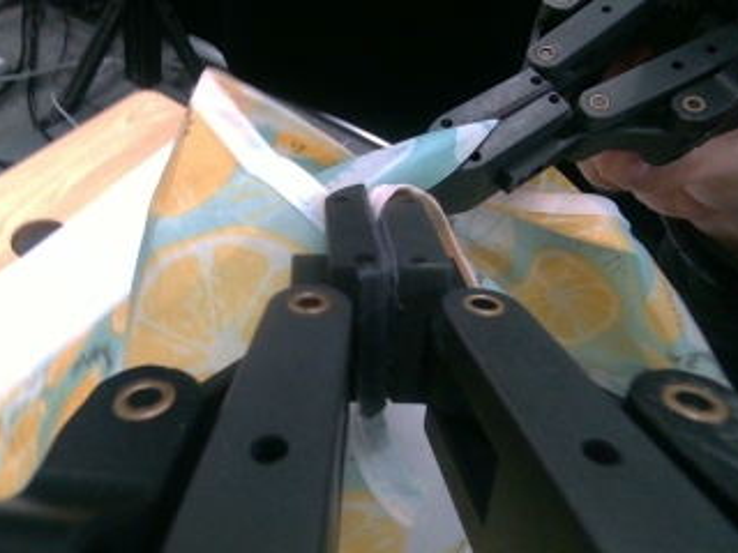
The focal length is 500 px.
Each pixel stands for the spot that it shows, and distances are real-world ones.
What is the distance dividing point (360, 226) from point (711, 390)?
62 mm

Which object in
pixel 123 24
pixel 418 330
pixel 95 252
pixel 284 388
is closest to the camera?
pixel 284 388

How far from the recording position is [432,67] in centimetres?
128.6

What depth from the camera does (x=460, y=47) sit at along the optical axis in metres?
1.228

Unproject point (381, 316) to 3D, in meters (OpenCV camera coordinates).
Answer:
(0.002, 0.007, 0.089)

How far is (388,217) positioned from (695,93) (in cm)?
9.8

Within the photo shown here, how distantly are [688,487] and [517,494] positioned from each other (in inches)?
0.68

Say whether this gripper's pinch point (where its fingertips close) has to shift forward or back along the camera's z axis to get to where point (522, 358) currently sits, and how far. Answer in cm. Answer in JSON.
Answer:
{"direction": "back", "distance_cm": 3.9}

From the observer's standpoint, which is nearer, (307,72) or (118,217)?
(118,217)

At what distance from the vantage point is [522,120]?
0.150 metres

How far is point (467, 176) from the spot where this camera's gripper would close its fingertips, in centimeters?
5.5

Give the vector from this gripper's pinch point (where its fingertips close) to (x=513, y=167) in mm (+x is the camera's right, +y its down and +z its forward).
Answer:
(45, -27, 42)

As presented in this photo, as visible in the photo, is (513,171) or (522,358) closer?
(522,358)

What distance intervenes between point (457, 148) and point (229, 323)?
80 millimetres

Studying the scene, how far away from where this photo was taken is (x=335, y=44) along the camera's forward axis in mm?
1345

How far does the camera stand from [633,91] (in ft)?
0.471

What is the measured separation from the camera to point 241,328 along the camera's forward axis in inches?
4.66

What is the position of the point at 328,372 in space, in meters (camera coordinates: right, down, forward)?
(-0.005, 0.012, 0.065)

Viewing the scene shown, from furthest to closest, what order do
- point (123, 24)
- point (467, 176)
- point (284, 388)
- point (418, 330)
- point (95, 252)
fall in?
1. point (123, 24)
2. point (95, 252)
3. point (467, 176)
4. point (418, 330)
5. point (284, 388)

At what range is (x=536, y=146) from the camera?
0.495ft

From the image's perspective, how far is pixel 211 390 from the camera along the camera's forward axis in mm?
66

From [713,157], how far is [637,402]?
15.3cm

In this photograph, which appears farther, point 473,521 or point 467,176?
point 467,176

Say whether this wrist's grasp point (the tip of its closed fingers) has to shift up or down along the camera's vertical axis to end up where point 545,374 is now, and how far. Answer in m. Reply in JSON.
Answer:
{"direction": "down", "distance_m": 0.017}

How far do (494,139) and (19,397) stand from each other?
348 mm

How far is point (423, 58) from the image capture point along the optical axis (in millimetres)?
1281

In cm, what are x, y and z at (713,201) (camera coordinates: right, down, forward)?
(13.5, -3.0, 20.6)
